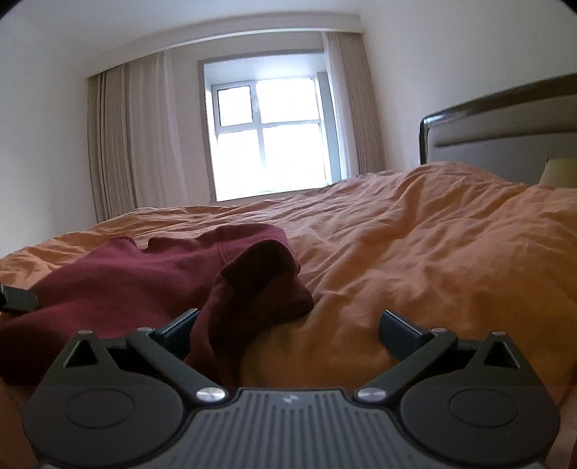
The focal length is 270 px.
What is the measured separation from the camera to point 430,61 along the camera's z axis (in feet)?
5.004

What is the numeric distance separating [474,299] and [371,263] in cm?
12.0

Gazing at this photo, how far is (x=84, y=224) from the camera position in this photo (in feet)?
7.485

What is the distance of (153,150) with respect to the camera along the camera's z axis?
2545 millimetres

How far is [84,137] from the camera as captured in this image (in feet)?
7.500

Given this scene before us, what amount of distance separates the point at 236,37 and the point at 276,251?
10.804 feet

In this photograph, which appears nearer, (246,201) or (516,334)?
(516,334)

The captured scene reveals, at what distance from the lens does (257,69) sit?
293.7 cm

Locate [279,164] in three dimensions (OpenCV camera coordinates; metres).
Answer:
(-0.108, -0.885, 3.421)

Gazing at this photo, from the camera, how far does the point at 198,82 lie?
2.561 meters

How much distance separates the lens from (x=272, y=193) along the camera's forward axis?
2864mm

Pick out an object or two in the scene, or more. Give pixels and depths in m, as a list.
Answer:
- headboard (503, 129): 0.942 m

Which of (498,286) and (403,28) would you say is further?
(403,28)

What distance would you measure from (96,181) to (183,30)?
1885 millimetres

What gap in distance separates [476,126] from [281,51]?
233.1 centimetres

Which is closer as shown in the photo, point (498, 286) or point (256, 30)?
point (498, 286)

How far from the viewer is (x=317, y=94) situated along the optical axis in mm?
3204

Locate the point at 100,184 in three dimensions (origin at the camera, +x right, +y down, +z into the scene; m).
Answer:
(-2.064, -0.574, 2.488)
